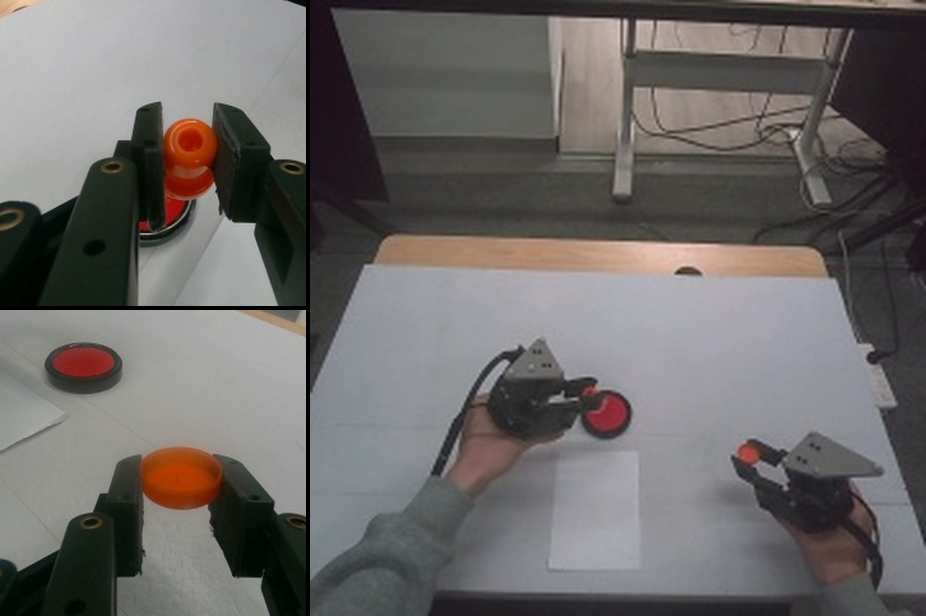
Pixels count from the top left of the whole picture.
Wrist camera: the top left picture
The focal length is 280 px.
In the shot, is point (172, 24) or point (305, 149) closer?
point (305, 149)

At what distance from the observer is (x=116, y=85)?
0.868ft

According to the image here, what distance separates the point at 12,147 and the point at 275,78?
0.846 ft

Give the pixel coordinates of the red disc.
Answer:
(171, 212)

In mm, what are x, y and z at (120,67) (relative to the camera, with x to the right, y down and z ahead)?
(-32, -85, 280)

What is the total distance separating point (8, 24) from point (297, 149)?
32.7 centimetres

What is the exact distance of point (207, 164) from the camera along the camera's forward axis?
10.1 centimetres

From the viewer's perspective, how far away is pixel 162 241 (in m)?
0.171

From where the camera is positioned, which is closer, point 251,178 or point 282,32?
point 251,178

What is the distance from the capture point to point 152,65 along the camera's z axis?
28.6 cm

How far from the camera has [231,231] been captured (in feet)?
0.601

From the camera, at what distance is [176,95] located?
0.856ft

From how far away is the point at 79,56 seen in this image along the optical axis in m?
0.288

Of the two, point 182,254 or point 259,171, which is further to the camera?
point 182,254

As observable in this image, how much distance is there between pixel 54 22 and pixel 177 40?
0.470 feet

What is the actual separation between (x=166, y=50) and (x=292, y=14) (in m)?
0.205

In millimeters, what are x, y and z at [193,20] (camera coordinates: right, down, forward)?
(51, -166, 344)

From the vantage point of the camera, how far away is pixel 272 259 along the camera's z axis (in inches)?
2.78
